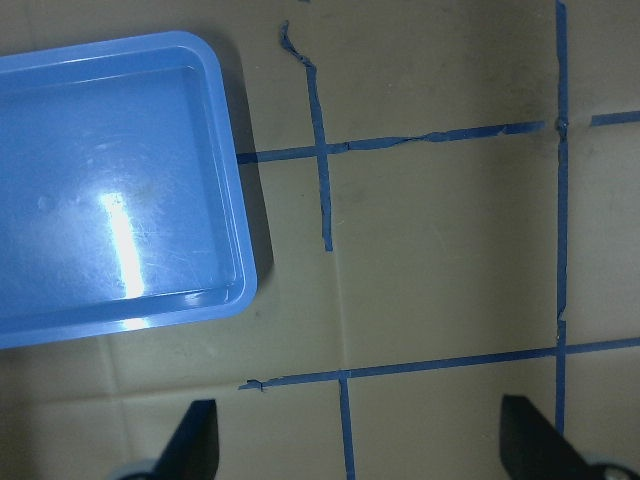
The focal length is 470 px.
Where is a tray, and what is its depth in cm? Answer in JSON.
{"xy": [125, 232], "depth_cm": 46.8}
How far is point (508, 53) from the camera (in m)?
0.442
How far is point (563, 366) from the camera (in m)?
0.512
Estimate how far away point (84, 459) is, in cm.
52.2
